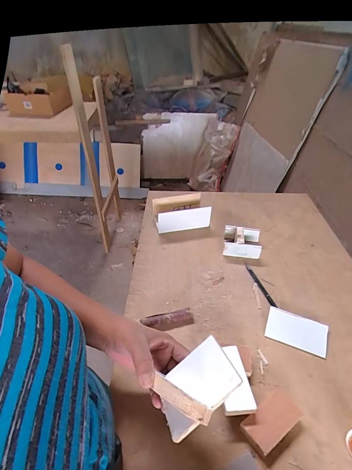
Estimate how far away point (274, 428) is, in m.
0.37
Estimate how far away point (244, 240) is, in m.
0.64
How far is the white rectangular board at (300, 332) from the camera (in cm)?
49.4
